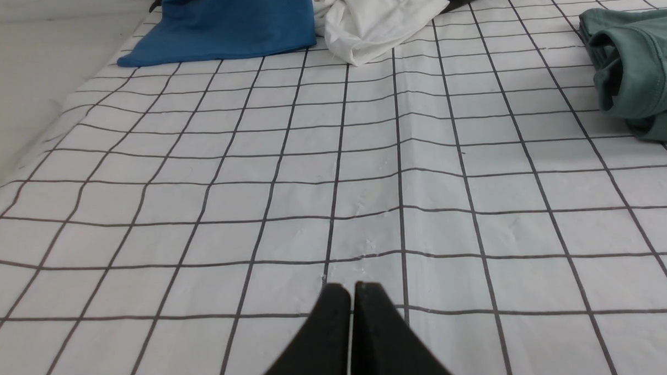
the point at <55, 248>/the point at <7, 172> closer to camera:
point at <55, 248>
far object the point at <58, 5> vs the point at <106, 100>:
point at <58, 5>
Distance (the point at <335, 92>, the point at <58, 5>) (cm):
57
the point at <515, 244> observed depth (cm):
30
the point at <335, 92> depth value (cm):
47
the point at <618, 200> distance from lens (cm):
32
